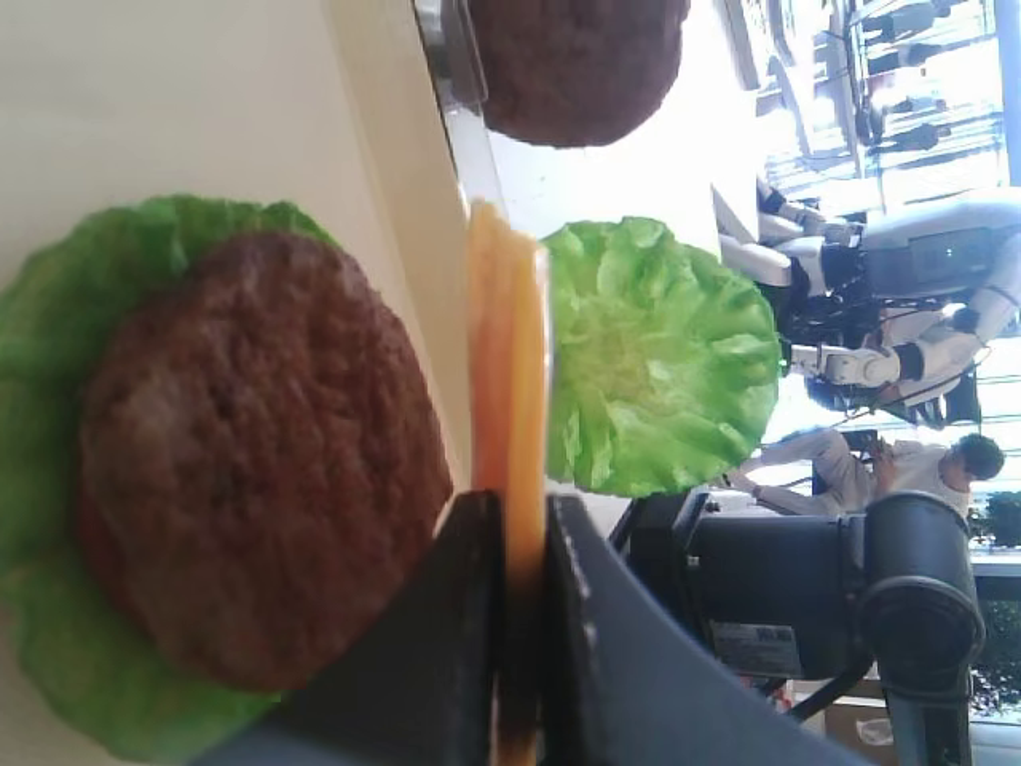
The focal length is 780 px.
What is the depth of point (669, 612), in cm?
47.3
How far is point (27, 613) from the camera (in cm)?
13.0
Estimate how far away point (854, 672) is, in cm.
45.2
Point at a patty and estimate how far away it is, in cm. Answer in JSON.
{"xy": [267, 477], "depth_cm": 14.8}
